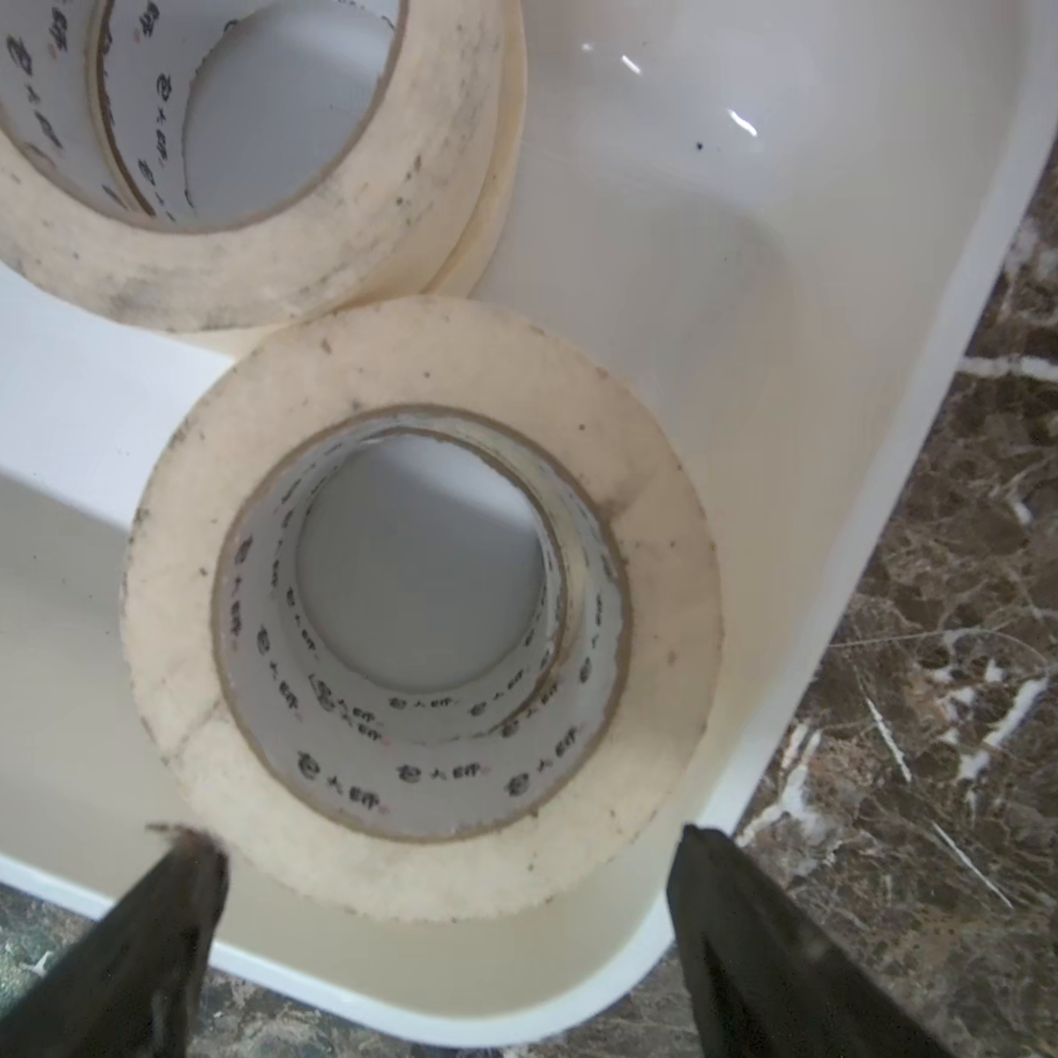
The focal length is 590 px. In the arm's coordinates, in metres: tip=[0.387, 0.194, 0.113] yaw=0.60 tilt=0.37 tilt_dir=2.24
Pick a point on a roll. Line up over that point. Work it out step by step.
Roll: pixel (445, 802)
Going straight down, the gripper lands at: (463, 662)
Offset right in the picture: about -0.003 m
Offset up in the picture: about -0.009 m
Picture right, in the arm's axes = (cos(yaw), sin(yaw)) = (cos(0.60), sin(0.60)) = (0.825, 0.565)
Picture up, in the arm's axes = (-sin(yaw), cos(yaw)) = (-0.565, 0.825)
Move = offset right * picture right + offset up * picture up = -0.003 * (0.825, 0.565) + (-0.009) * (-0.565, 0.825) = (0.003, -0.009) m
New position = tip + move = (0.387, 0.194) + (0.003, -0.009) = (0.390, 0.185) m
Length of the move = sqrt(0.003^2 + (-0.009)^2) = 0.009 m
Lined up before moving (within 0.02 m)? 0.009 < 0.02, so yes
